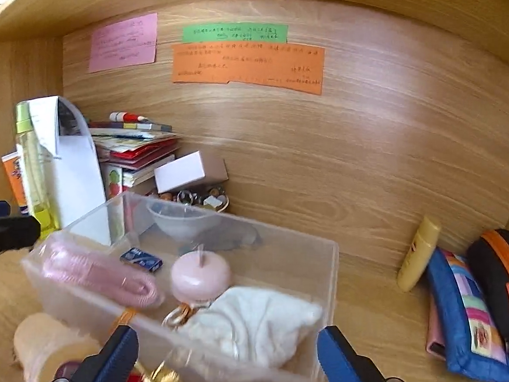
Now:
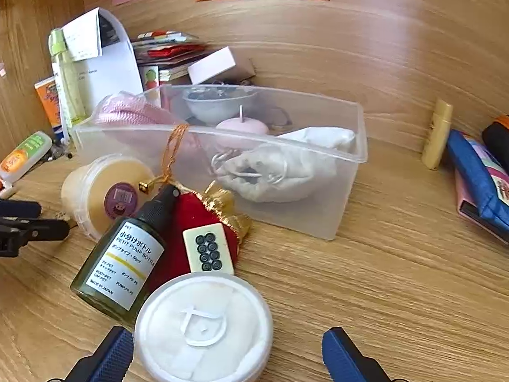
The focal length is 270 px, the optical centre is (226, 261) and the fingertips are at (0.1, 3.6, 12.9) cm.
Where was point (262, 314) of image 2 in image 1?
out of view
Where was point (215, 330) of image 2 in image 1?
out of view
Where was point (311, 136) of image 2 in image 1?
[272, 314]
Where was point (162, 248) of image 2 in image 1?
out of view
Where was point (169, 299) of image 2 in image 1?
out of view
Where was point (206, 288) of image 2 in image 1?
out of view
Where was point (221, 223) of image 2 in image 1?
out of view
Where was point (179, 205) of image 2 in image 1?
out of view
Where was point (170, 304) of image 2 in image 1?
out of view
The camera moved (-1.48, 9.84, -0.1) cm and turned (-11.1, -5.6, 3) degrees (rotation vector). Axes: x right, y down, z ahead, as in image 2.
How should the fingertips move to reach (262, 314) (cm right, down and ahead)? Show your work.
Same point in image 1: out of view, so can't triangulate
Depth: about 12.2 cm
Right of the camera = (x - centre x) * depth / focal length = (262 - 226) * 12.2 / 270 = 1.6 cm
Down from the camera = (y - centre y) * depth / focal length = (314 - 261) * 12.2 / 270 = 2.4 cm
From the fingertips = (right, down, depth) - fingertips = (1.6, 2.4, 12.2) - (0.1, 3.6, 12.9) = (1.5, -1.2, -0.7) cm
Between the fingers? maybe
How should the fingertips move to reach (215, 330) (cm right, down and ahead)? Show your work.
Same point in image 1: out of view, so can't triangulate
Depth: about 11.8 cm
Right of the camera = (x - centre x) * depth / focal length = (215 - 226) * 11.8 / 270 = -0.5 cm
Down from the camera = (y - centre y) * depth / focal length = (330 - 261) * 11.8 / 270 = 3.0 cm
From the fingertips = (right, down, depth) - fingertips = (-0.5, 3.0, 11.8) - (0.1, 3.6, 12.9) = (-0.6, -0.6, -1.1) cm
Between the fingers? yes
